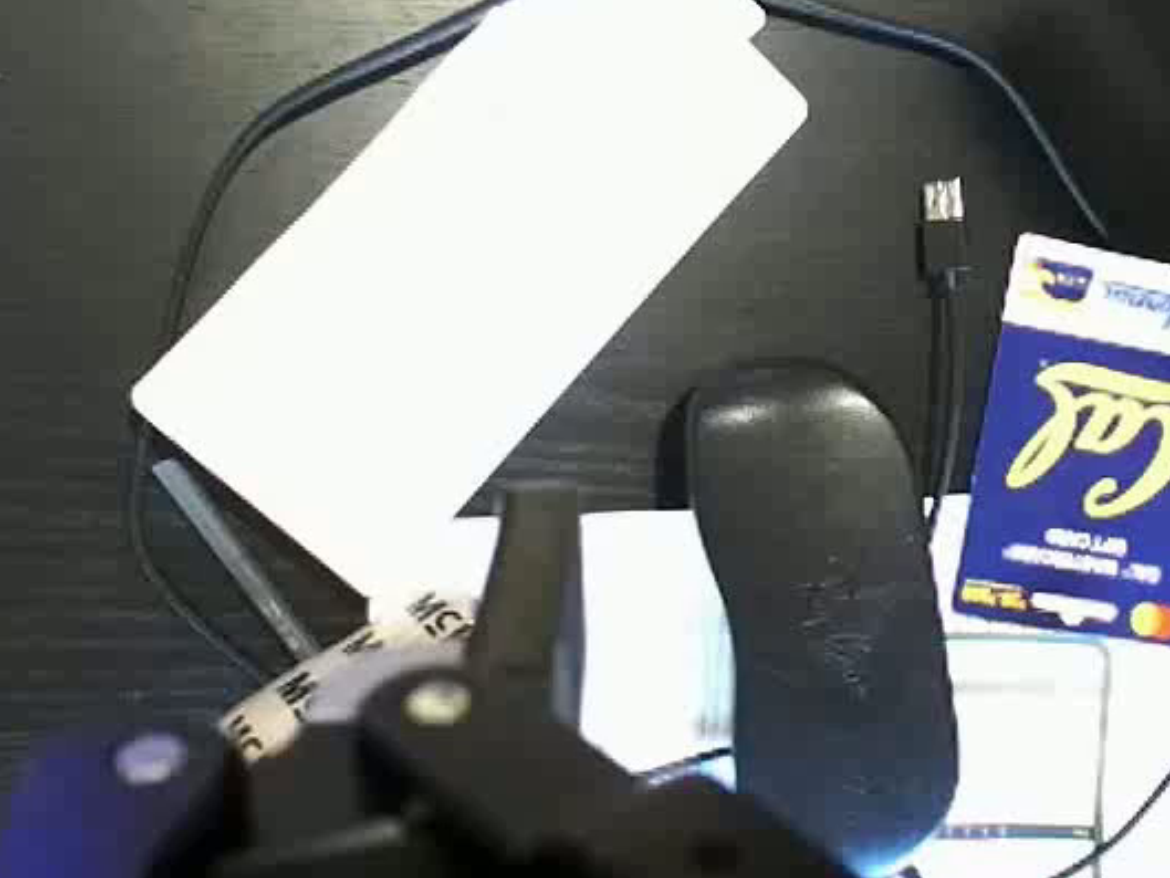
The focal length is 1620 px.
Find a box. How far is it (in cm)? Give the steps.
Pixel: (476, 255)
Endpoints: (368, 143), (607, 343)
Span in the image = √((607 − 368)² + (343 − 143)²) = 312 px
Actual span ≈ 9.5 cm
Depth = focal length × actual span / span in the image = 1620 × 9.5 / 312 = 49.3 cm
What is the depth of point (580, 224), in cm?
50.9
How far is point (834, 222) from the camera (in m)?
0.532
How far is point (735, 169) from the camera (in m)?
0.522
